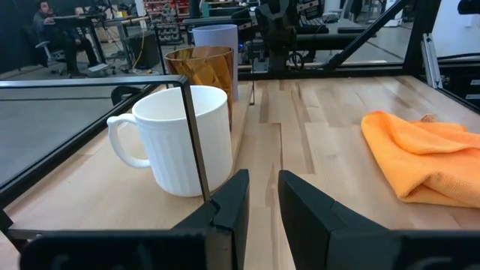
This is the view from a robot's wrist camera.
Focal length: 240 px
How far ahead of the fingertips is the white mug near (170,169), measured along the gripper's pointing direction? In millimetres, please.
=> 118
which way to nudge the arm for the white mug near (170,169), left or right
=> left
